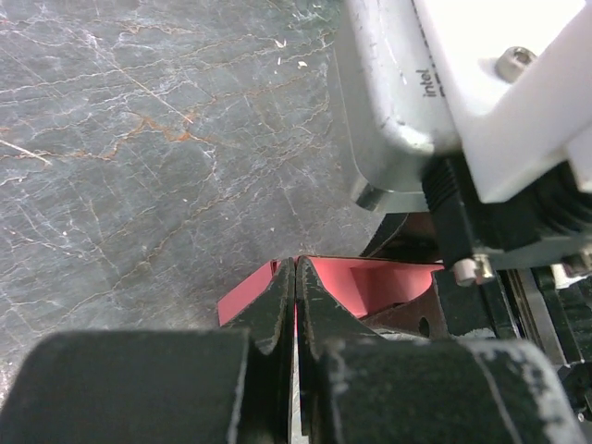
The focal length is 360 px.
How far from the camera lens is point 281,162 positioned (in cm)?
27.8

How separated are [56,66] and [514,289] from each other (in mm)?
263

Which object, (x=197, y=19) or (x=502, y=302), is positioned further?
(x=197, y=19)

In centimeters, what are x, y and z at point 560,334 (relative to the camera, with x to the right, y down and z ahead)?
(7.1, 3.1, 9.8)

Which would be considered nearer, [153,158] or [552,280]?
[552,280]

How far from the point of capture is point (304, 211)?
276 millimetres

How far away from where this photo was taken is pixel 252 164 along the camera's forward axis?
0.27m

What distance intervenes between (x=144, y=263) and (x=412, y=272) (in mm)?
151

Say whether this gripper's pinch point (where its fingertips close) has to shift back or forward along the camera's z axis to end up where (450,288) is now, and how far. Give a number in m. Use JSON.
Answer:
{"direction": "back", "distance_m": 0.040}

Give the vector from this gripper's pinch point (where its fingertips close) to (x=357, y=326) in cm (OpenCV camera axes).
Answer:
(1.5, 0.4, -6.6)

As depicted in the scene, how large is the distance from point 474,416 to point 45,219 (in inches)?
8.81

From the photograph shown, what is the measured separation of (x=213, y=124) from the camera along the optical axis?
25.7 centimetres

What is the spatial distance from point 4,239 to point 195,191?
0.10 m

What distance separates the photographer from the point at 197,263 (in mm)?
226

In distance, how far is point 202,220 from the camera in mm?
235

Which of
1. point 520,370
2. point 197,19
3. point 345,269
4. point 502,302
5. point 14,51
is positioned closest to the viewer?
point 520,370

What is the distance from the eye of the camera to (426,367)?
0.03m

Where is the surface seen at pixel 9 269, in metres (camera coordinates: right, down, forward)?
(-0.146, 0.023, 0.180)

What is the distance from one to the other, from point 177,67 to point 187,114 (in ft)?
0.12

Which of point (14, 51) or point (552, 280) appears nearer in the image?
point (552, 280)

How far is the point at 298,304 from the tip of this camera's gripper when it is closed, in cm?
4.8

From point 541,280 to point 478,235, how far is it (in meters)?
0.04

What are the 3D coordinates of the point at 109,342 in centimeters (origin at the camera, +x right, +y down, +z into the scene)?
(-1.8, 1.1, 3.3)

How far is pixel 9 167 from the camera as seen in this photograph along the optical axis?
0.19 m

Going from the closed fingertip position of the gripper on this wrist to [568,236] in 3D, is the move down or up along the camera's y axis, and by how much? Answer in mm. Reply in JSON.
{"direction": "up", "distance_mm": 17}

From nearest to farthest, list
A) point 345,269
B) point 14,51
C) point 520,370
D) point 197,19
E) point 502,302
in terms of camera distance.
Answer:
point 520,370 → point 502,302 → point 345,269 → point 14,51 → point 197,19

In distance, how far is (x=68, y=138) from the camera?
0.685 ft
